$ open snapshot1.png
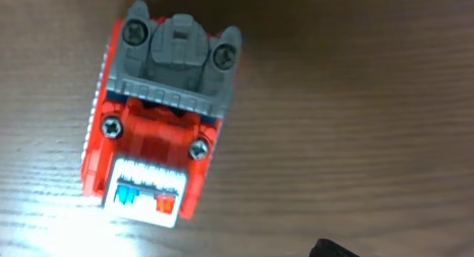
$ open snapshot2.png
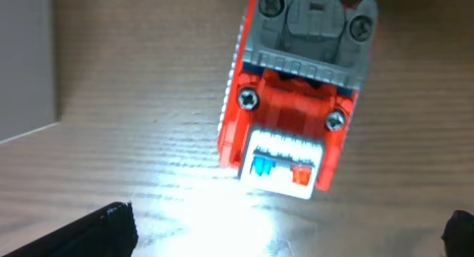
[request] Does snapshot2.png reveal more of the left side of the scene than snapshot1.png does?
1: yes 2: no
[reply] 1
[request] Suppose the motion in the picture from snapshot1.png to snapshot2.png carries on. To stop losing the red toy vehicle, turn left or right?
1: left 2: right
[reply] 2
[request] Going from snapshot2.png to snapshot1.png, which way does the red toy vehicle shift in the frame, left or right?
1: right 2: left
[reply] 2
